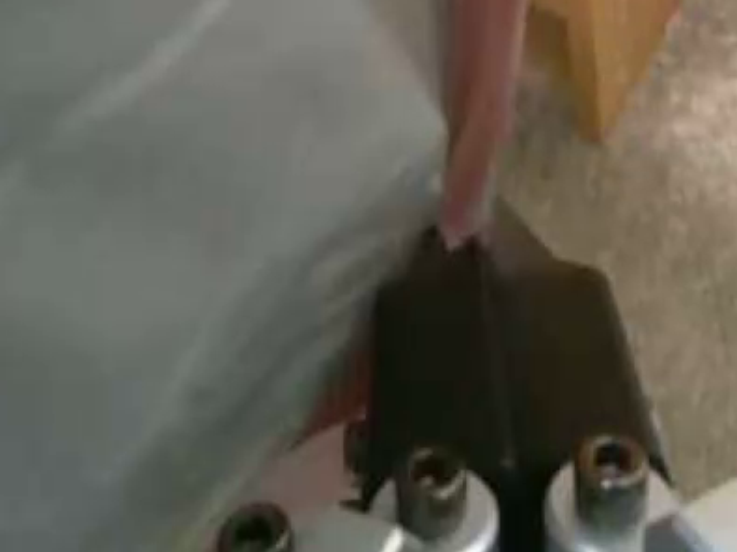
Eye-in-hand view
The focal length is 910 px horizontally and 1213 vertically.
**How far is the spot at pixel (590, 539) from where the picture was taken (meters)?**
0.087

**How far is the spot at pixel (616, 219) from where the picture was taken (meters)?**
0.405

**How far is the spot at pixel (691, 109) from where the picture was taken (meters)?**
0.414

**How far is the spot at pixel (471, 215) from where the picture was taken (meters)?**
0.129

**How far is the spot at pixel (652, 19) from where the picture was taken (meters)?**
0.414

